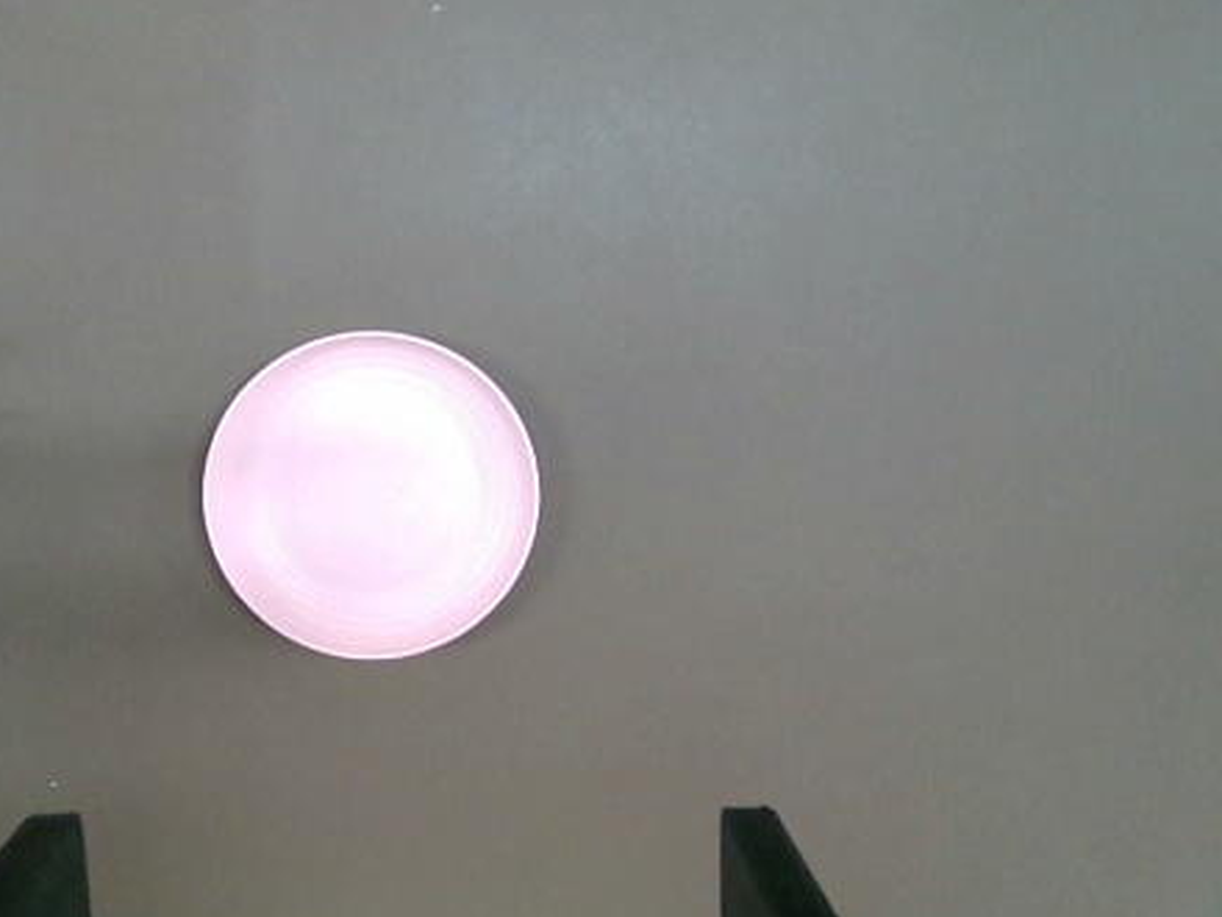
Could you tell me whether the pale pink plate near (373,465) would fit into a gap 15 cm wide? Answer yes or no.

no

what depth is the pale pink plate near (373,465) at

65 cm

